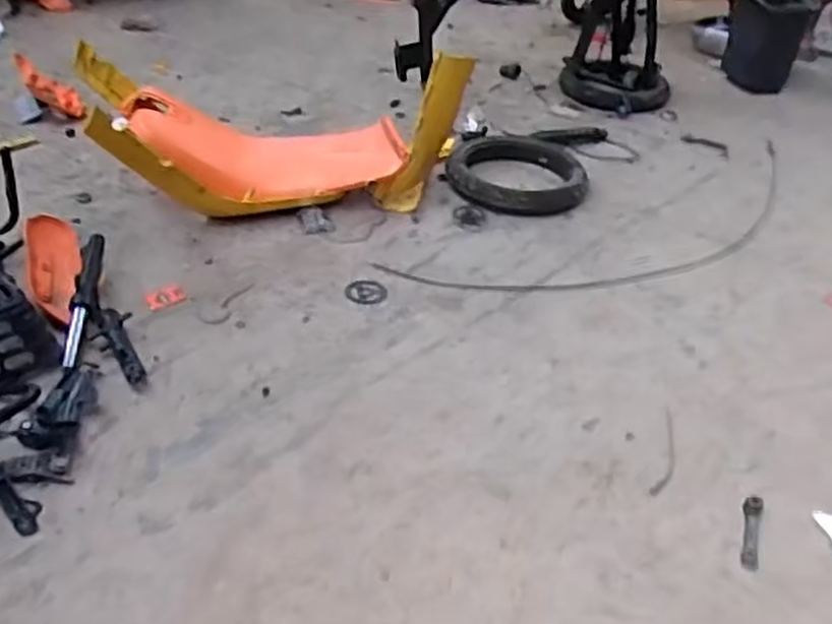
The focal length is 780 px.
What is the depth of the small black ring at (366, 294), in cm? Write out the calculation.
Opposite edges: (344, 292), (387, 292)
Physical size ≈ 9.1 cm
Apparent size = 387 − 344 = 43 px
Depth = focal length × physical size / apparent size = 780 × 9.1 / 43 = 165.1 cm
